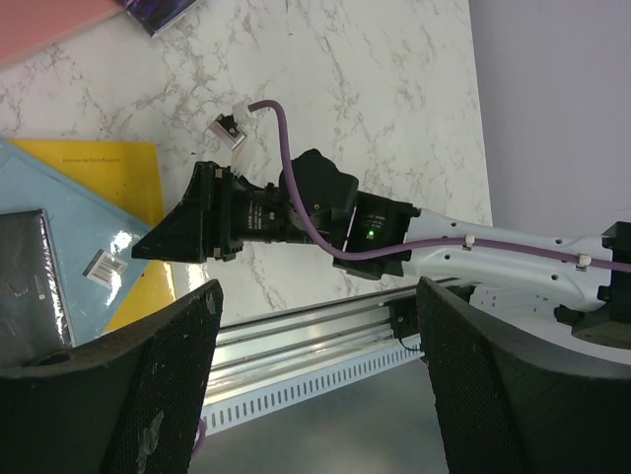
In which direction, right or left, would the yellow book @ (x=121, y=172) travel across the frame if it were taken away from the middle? left
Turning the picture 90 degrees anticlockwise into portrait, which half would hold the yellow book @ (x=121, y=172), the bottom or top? bottom
